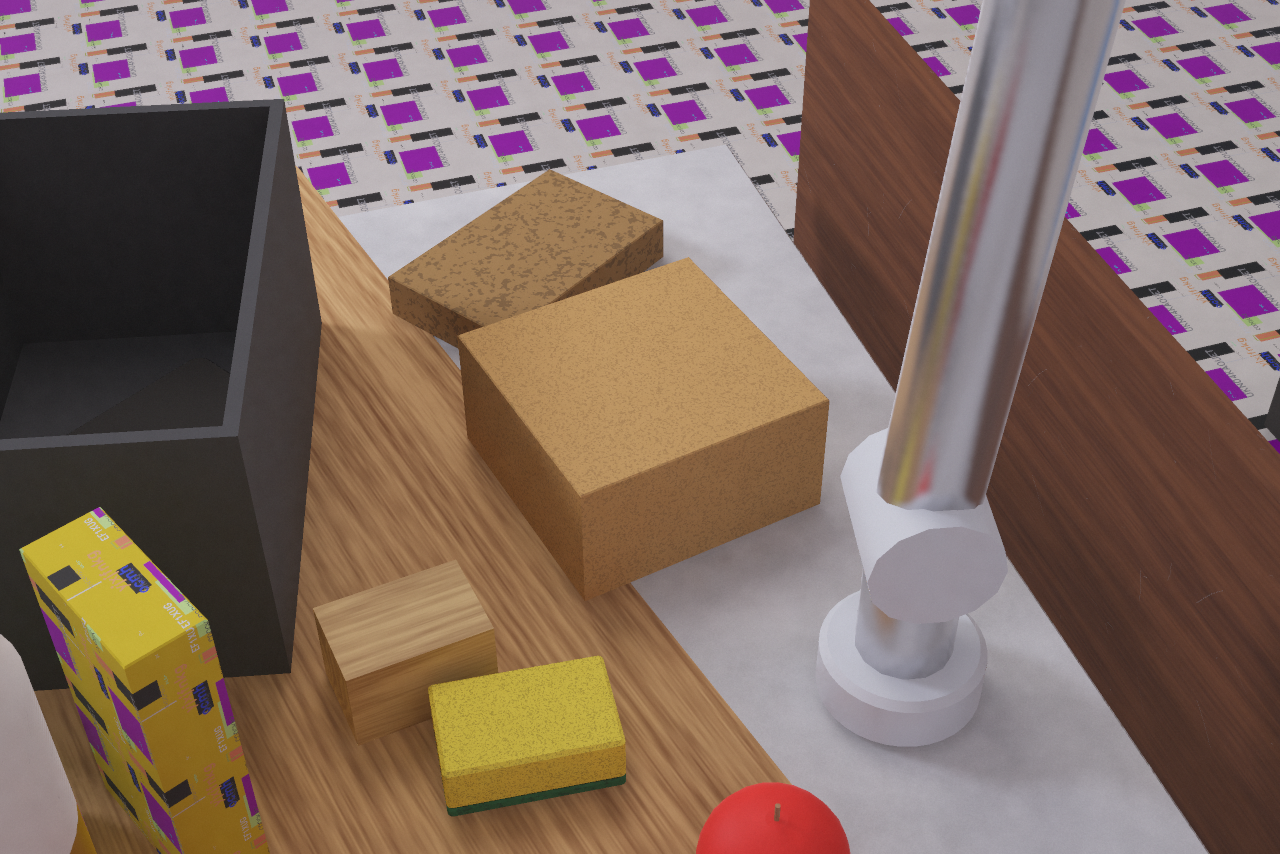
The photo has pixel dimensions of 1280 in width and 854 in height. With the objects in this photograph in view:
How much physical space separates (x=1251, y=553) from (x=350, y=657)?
0.450 metres

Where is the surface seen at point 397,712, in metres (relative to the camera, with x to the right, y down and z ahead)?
(-0.123, 0.145, 0.854)

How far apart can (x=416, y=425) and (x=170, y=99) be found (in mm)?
2088

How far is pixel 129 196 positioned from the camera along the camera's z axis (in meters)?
1.027

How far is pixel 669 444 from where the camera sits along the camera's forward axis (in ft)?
2.962

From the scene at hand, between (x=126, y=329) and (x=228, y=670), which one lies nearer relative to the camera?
(x=228, y=670)

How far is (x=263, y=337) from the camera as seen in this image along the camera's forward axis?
2.853 feet

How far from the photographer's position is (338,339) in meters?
1.101

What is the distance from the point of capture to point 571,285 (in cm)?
109.0

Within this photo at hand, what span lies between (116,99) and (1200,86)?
6.214 feet

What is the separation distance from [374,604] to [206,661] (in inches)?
6.38

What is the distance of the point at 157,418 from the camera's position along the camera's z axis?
1.020m

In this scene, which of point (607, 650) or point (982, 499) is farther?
point (607, 650)

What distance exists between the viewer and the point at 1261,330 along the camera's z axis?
2.435 metres

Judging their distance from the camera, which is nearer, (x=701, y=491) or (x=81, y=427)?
(x=701, y=491)

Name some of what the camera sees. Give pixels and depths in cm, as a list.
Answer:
- box (642, 424): 91.5 cm

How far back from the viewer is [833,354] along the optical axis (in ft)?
3.568

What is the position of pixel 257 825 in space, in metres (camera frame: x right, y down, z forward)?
(-0.179, 0.186, 0.785)
